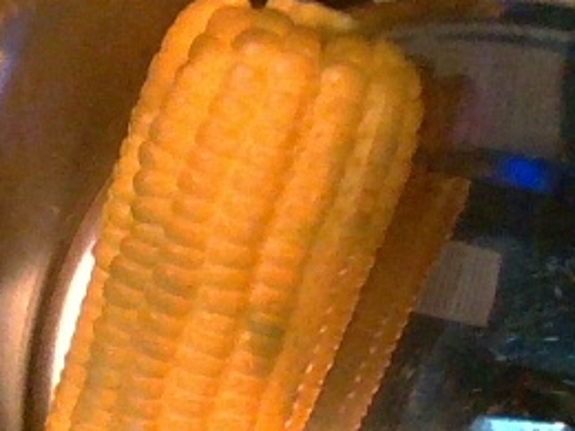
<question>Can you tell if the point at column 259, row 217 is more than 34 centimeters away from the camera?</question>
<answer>No</answer>
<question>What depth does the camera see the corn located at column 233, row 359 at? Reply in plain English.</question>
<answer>In camera coordinates, the corn located at column 233, row 359 has a depth of 15.7 centimeters.</answer>
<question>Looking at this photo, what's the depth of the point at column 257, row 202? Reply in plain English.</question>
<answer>The picture puts the point at column 257, row 202 at a depth of 15.3 centimeters.</answer>
